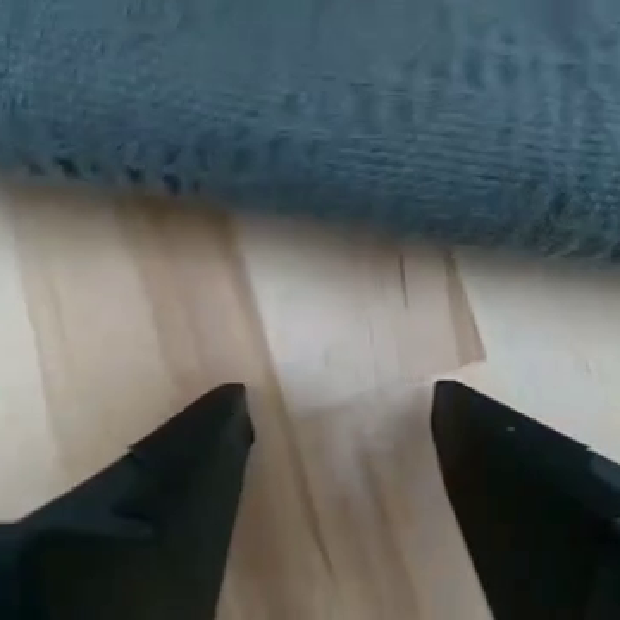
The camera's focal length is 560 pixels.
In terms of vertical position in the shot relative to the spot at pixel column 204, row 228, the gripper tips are further down.
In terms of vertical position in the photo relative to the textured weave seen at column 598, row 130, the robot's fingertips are further down.
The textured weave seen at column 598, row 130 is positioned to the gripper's right.
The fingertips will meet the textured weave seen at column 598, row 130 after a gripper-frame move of 4.2 cm to the right, 5.2 cm up and 0.5 cm forward.
